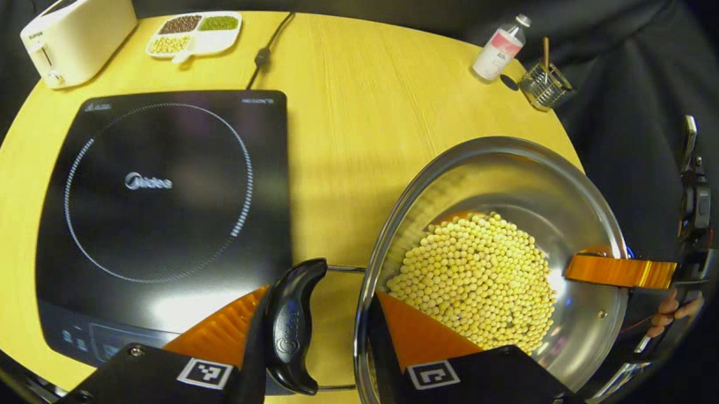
Need depth of the spot at x=119, y=137 from the camera. Give it in centimetres. -> 20.0 cm.
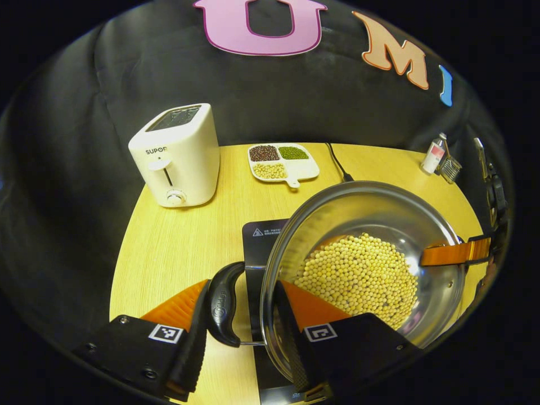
Need depth of the pot seen at x=361, y=225 from the camera. Give it in centimetres. -> 21.5 cm.
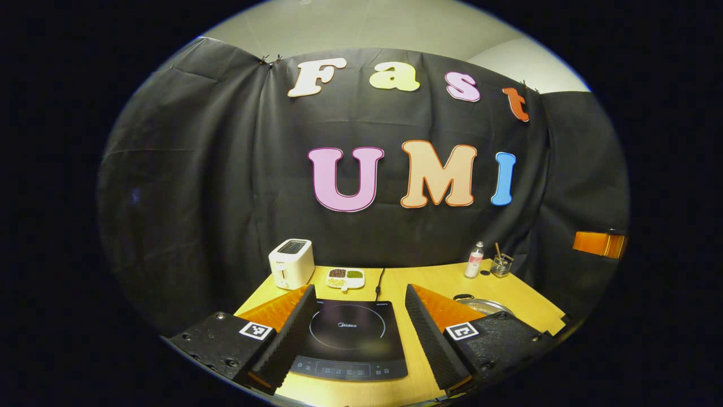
Need depth of the black induction cooktop seen at x=344, y=339 from the camera. Give it in centimetres. -> 31.8 cm.
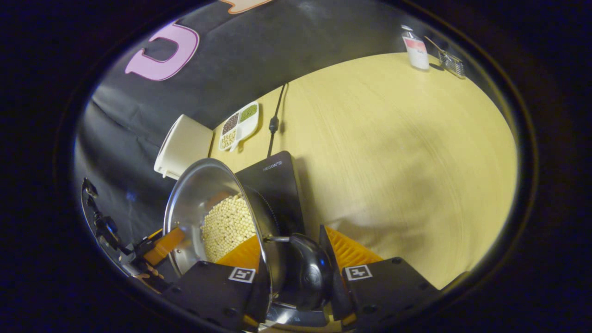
Need depth of the spot at x=209, y=126 from the camera. Give it in centimetres. -> 48.1 cm.
